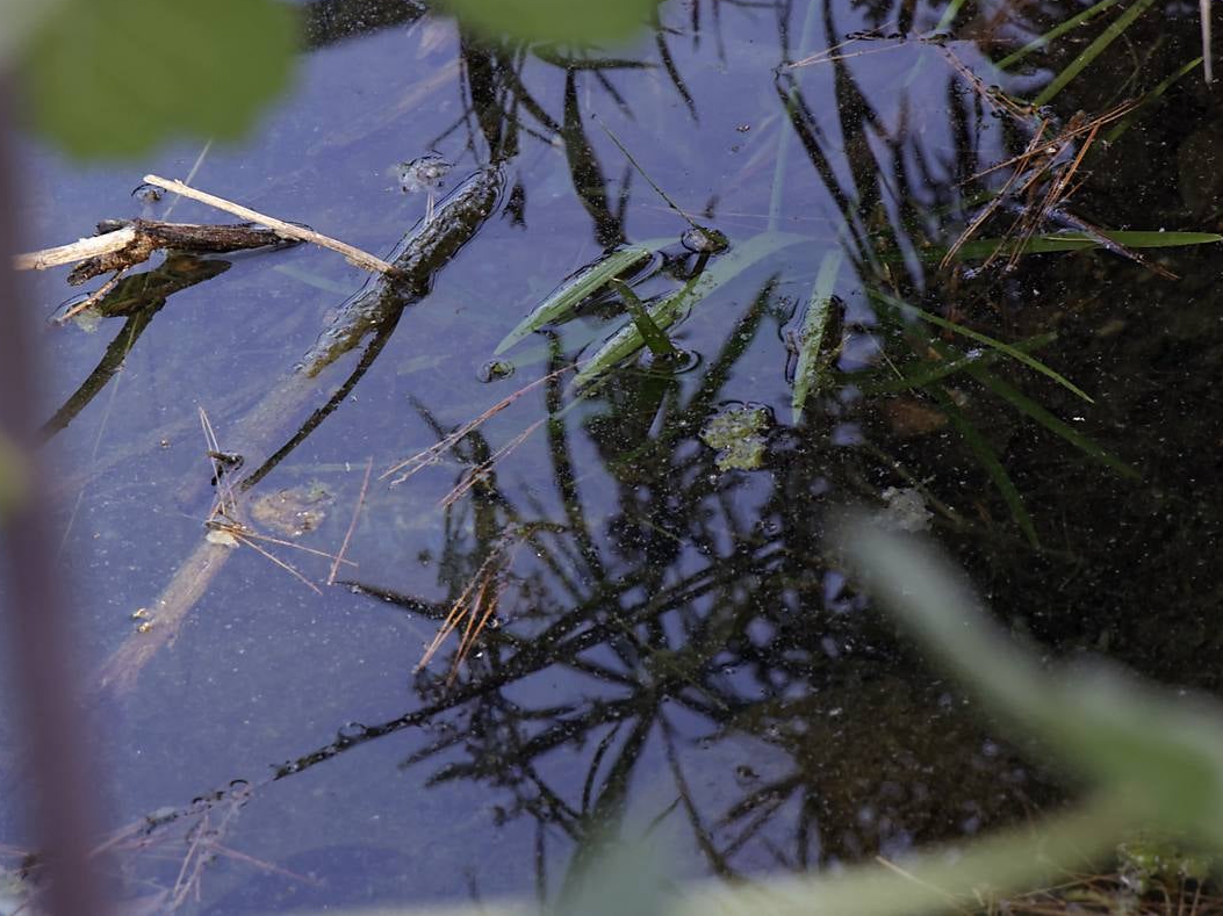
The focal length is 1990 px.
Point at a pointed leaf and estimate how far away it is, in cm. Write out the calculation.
Pixel: (814, 336)
Opposite edges: (793, 424), (833, 249)
Apparent size = √((833 − 793)² + (424 − 249)²) = 180 px
Real size ≈ 9.2 cm
Distance from the camera = focal length × real size ÷ apparent size = 1990 × 9.2 ÷ 180 = 101.7 cm
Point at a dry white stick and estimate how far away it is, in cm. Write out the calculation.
Pixel: (279, 224)
Opposite edges: (144, 177), (397, 271)
Apparent size = √((397 − 144)² + (271 − 177)²) = 270 px
Real size ≈ 14.5 cm
Distance from the camera = focal length × real size ÷ apparent size = 1990 × 14.5 ÷ 270 = 106.9 cm
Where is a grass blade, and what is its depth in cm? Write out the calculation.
Pixel: (680, 302)
Opposite edges: (573, 381), (805, 237)
Apparent size = √((805 − 573)² + (381 − 237)²) = 273 px
Real size ≈ 14.4 cm
Distance from the camera = focal length × real size ÷ apparent size = 1990 × 14.4 ÷ 273 = 105.0 cm
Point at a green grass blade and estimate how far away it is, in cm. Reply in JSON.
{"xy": [1080, 243], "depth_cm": 103.0}
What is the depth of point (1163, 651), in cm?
90.1
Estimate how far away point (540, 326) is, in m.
1.049
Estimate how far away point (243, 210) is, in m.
1.087
